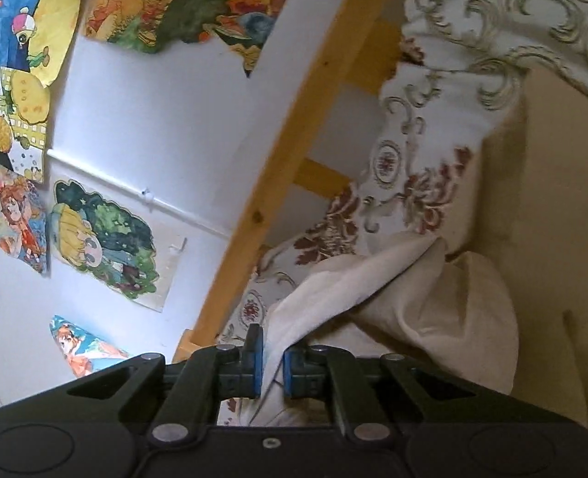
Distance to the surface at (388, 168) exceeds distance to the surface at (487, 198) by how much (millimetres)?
202
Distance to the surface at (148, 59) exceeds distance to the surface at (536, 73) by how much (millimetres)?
345
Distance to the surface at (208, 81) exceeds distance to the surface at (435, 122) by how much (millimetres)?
215
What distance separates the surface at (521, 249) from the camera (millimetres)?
209
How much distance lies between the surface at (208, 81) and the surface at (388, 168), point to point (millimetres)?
349
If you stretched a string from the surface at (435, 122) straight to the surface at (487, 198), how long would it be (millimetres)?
126
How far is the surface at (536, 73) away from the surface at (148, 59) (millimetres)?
603
